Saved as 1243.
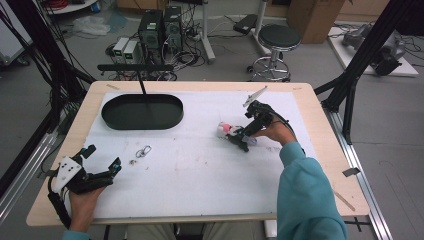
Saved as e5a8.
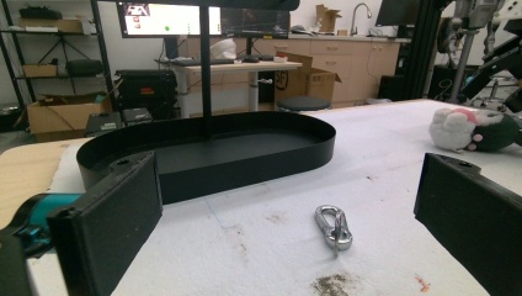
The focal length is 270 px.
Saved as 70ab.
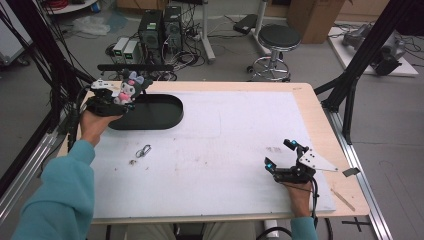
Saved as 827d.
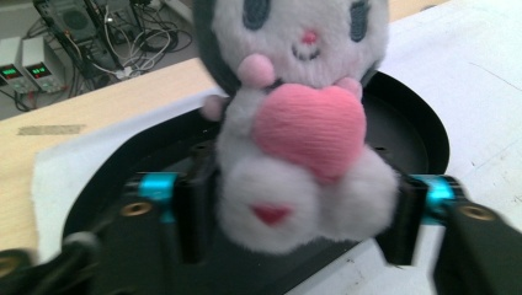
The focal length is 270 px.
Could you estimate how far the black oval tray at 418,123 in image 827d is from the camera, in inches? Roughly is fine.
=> 10
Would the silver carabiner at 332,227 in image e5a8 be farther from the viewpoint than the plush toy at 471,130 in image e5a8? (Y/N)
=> N
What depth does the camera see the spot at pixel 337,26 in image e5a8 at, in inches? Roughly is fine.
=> 127
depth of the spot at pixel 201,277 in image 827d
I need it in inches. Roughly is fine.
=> 7
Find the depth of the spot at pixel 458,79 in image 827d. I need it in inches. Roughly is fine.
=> 12
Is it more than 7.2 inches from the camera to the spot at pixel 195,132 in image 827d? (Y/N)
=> Y
